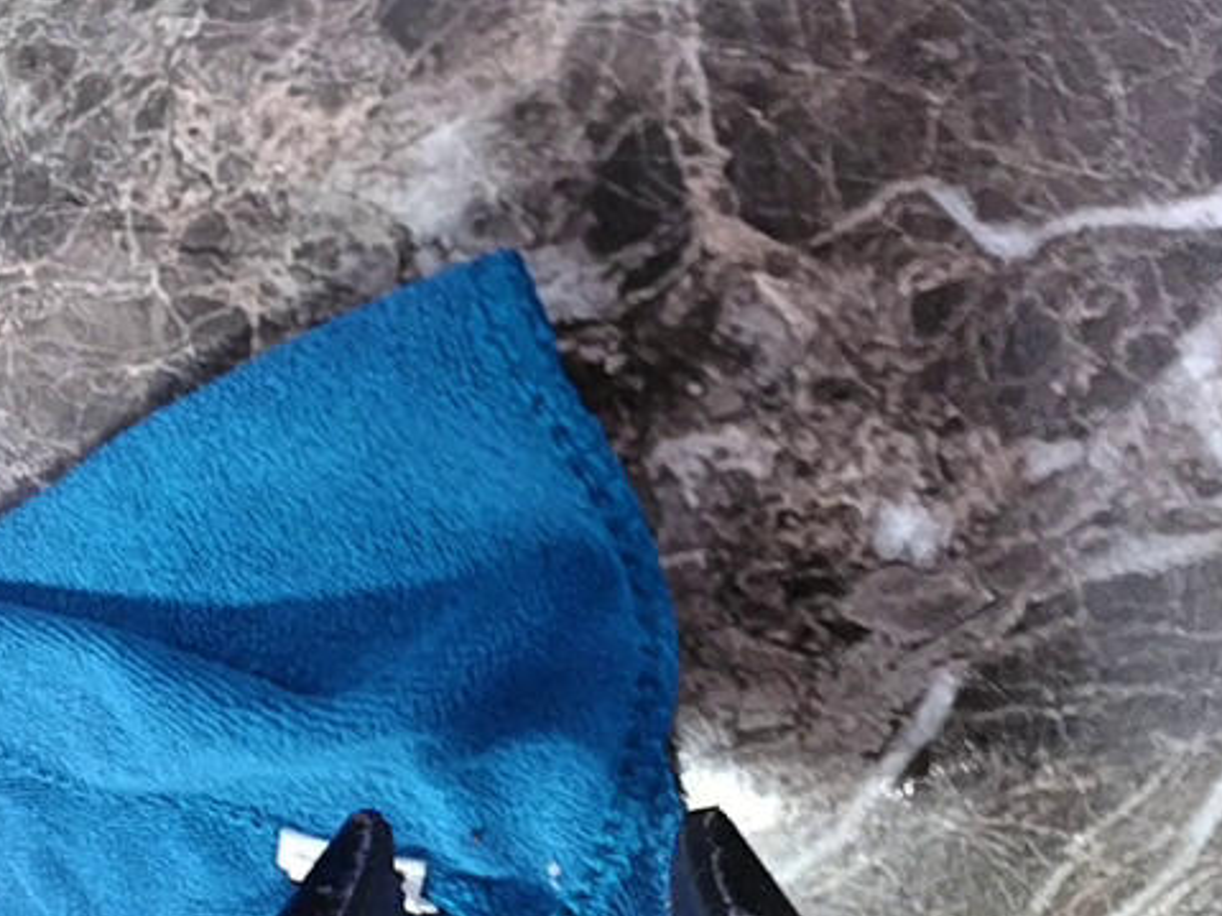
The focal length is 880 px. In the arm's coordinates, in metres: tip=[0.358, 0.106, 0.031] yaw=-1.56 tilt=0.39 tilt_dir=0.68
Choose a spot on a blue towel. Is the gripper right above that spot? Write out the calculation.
Blue towel: at (355, 583)
Spot straight below the gripper: (560, 795)
Gap right in the image ≈ -0.029 m
Gap up in the image ≈ 0.026 m
Image right, in the arm's axes = (cos(yaw), sin(yaw)) = (cos(-1.56), sin(-1.56)) = (0.011, -1.000)
Image up, in the arm's axes = (-sin(yaw), cos(yaw)) = (1.000, 0.011)
Move = gap right * image right + gap up * image up = -0.029 * (0.011, -1.000) + 0.026 * (1.000, 0.011) = (0.026, 0.029) m
New position = tip + move = (0.358, 0.106) + (0.026, 0.029) = (0.384, 0.135) m
Length of the move = sqrt(0.026^2 + 0.029^2) = 0.039 m
Lined up (within 0.02 m)? 0.039 >= 0.02, so no
